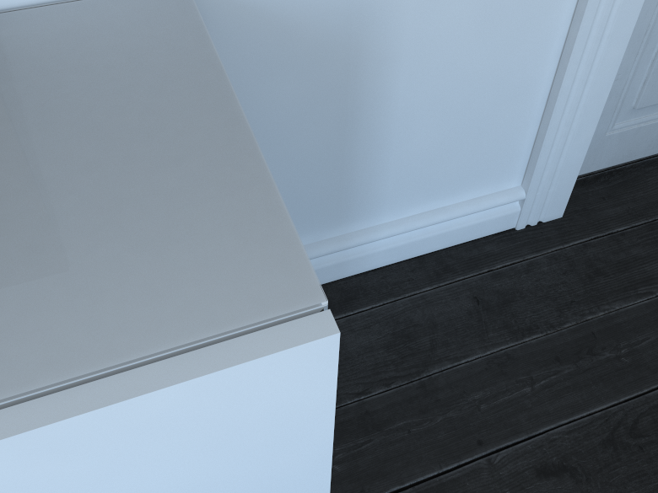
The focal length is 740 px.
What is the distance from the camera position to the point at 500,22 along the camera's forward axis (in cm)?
119

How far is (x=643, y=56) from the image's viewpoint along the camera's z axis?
1484mm

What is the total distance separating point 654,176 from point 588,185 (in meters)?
0.17

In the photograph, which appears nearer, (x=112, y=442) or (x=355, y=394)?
(x=112, y=442)

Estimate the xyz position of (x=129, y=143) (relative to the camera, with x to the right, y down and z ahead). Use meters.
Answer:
(-2.68, -1.39, 9.98)

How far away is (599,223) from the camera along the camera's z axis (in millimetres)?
1660

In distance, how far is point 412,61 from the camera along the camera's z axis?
3.88ft

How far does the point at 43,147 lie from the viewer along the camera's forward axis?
948 cm

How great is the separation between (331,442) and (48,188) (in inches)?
374

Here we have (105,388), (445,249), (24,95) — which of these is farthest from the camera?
(24,95)

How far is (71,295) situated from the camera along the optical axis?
9579 mm

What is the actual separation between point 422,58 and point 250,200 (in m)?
9.43

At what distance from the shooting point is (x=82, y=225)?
382 inches

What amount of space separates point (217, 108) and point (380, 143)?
939 cm

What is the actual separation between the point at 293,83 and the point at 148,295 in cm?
918

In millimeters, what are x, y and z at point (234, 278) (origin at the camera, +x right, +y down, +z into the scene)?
(-1304, 431, 10362)

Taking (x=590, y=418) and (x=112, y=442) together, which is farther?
(x=590, y=418)

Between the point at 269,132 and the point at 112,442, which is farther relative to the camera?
the point at 269,132

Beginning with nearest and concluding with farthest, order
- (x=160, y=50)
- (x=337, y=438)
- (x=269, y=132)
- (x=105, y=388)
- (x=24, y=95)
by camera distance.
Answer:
(x=105, y=388), (x=269, y=132), (x=337, y=438), (x=24, y=95), (x=160, y=50)

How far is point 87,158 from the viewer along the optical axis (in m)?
9.75

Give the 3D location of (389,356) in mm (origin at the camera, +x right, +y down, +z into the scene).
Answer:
(115, 207, 1439)

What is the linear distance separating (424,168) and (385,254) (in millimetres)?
217

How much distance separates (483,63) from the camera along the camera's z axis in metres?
1.25
